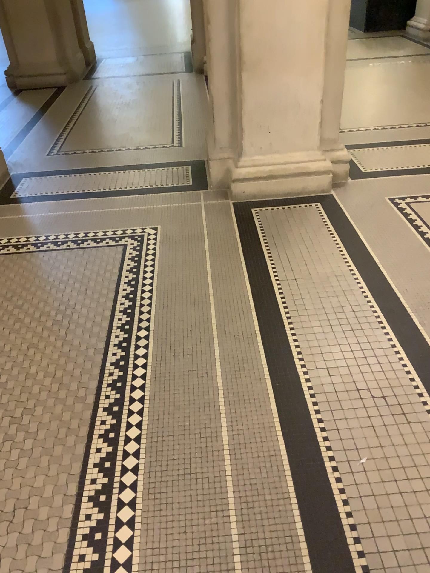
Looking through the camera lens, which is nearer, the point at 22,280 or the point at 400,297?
the point at 400,297

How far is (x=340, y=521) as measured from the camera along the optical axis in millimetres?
1464

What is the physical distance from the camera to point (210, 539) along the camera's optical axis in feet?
4.75

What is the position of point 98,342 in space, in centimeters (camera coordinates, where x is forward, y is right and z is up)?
(222, -54, -29)

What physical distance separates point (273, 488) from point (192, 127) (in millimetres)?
3966

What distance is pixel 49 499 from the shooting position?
5.20 ft

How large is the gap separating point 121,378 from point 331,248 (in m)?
1.45

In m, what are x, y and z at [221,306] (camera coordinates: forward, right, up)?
(2.39, 0.04, -0.13)

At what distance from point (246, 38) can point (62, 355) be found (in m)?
2.12

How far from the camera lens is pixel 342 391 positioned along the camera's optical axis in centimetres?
189

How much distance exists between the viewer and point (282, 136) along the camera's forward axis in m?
3.22

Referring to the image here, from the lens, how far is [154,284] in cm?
258

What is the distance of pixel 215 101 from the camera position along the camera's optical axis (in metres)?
3.31

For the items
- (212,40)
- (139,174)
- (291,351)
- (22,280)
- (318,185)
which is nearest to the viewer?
(291,351)

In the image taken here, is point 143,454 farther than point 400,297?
No

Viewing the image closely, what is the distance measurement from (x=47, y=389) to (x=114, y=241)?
123 centimetres

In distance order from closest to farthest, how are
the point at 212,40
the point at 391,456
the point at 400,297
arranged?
the point at 391,456 < the point at 400,297 < the point at 212,40

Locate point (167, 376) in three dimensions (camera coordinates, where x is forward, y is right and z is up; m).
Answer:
(2.03, -0.20, -0.41)

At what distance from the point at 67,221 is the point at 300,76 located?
181 cm

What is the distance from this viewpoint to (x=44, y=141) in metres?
4.66

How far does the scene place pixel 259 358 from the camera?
2.08m

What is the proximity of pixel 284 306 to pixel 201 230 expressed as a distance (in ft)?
3.11

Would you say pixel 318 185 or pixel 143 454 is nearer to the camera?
pixel 143 454
